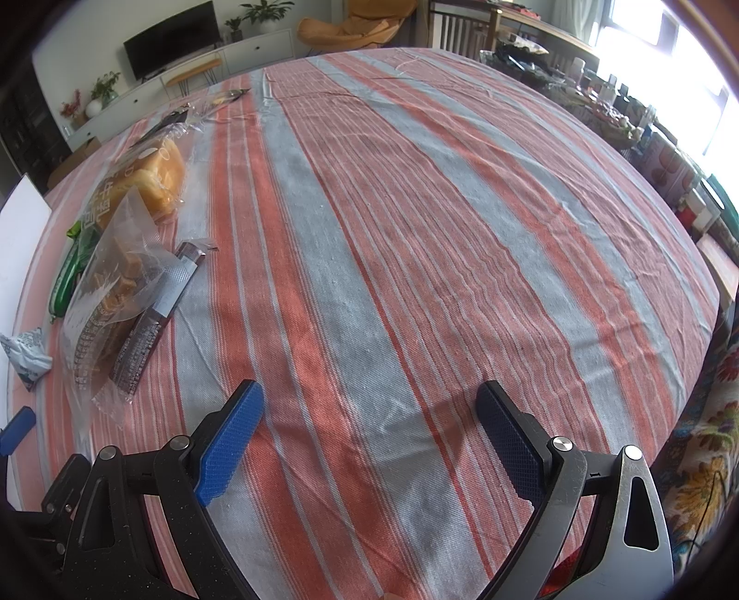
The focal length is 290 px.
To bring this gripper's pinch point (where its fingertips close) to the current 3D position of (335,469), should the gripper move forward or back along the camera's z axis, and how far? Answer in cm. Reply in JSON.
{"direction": "back", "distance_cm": 2.9}

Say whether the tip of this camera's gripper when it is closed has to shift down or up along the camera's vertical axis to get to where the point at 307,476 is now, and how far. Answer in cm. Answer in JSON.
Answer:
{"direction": "down", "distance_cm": 3.2}

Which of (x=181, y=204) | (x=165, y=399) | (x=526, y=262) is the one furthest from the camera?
(x=181, y=204)

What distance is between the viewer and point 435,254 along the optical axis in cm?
14.8

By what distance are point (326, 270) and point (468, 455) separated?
0.364 feet

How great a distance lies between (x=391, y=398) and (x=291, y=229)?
110 millimetres

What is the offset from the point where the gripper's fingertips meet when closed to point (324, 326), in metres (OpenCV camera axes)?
(-0.020, -0.027, 0.001)

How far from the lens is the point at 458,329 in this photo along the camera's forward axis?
0.127 meters

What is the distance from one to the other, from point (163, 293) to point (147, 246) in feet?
0.093

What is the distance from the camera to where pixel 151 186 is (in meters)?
0.147

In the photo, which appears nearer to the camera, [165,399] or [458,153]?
[165,399]

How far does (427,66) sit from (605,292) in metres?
0.436

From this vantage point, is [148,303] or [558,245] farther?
[558,245]

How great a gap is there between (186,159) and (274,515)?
27.0 cm

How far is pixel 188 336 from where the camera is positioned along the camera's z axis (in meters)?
0.129

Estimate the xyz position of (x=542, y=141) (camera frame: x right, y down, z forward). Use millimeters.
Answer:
(186, -173, 219)

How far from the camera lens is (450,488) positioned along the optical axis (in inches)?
3.73

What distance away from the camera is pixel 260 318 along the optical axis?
5.22 inches

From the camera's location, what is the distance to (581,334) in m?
0.123

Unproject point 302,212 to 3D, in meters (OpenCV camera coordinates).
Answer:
(-0.039, -0.057, 0.166)

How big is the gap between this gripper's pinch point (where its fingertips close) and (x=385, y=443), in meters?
0.032

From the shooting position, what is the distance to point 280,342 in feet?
0.416

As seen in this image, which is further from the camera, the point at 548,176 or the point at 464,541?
the point at 548,176

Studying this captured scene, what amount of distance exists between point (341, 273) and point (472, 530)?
137mm

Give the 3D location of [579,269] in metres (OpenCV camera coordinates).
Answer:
(0.137, -0.023, 0.143)

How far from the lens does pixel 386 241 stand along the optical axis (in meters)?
0.153

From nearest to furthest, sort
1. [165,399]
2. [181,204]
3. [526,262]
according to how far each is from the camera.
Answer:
[165,399] < [526,262] < [181,204]
